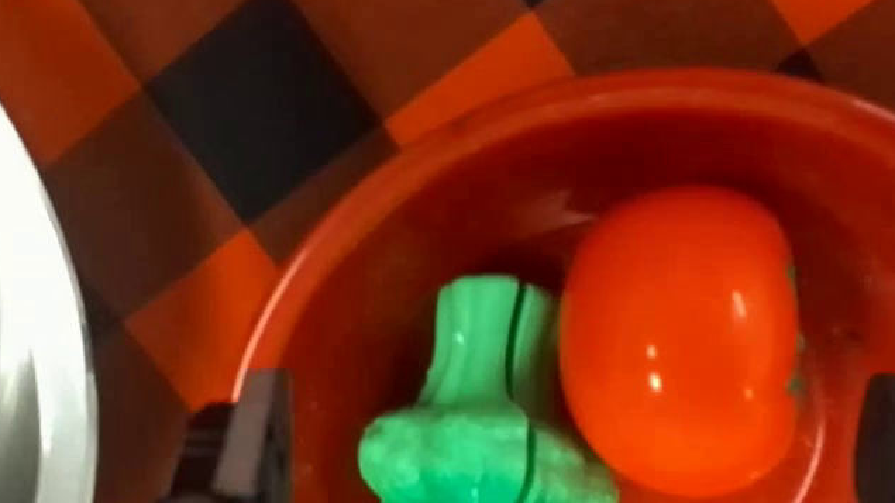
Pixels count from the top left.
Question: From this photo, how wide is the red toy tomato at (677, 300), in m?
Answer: roughly 0.042 meters

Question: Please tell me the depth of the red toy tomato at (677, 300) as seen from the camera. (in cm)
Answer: roughly 18.6 centimeters

